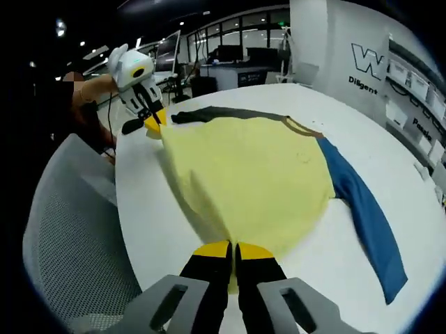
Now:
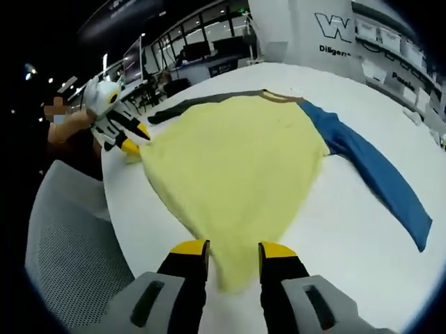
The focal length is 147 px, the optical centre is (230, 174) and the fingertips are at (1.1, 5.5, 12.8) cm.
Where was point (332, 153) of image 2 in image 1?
[336, 197]
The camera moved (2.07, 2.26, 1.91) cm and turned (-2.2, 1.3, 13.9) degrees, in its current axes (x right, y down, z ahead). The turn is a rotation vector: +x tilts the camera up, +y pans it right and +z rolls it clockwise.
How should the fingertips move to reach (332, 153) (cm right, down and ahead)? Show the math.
Match in image 1: (336, 197)
Lens distortion: too large to triangulate
Depth by eye ≈ 20.1 cm
Right of the camera ≈ 16.8 cm
Down from the camera ≈ -3.4 cm
Offset = (right, down, depth) - fingertips = (16.8, -3.4, 20.1) - (1.1, 5.5, 12.8) = (15.7, -8.9, 7.3) cm
Between the fingers? no
